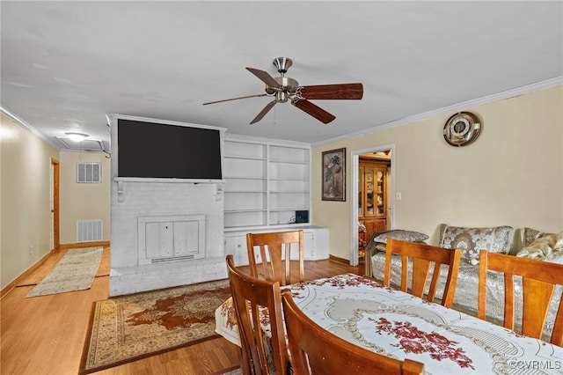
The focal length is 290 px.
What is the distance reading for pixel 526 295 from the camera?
136 cm

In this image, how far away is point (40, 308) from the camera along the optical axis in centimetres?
329

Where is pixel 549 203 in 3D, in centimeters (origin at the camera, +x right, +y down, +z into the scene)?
(261, 16, 281)

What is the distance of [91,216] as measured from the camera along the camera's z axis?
273 inches

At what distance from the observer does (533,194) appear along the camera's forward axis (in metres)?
2.92

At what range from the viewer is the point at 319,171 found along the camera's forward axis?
6.05m

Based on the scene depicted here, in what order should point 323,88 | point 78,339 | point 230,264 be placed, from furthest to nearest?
point 78,339 > point 323,88 > point 230,264

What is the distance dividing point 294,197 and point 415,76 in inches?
157

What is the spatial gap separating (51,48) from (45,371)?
2.40m

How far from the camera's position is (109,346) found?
8.20 ft

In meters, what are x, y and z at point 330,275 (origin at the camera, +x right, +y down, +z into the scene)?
(0.79, 1.42, 4.67)

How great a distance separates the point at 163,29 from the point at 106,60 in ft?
2.50

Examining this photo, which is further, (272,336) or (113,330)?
(113,330)

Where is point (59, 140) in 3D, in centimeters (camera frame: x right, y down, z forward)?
(-445, -94, 578)

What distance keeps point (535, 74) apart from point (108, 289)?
17.9 feet

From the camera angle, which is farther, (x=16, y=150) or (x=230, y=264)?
(x=16, y=150)

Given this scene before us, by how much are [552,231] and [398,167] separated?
1.89m

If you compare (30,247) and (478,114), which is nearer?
(478,114)

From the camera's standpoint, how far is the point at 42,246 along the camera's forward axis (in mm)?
5453

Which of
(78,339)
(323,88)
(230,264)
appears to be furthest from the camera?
(78,339)

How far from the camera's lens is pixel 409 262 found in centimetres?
333

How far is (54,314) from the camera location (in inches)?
124

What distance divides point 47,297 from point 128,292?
0.96 m
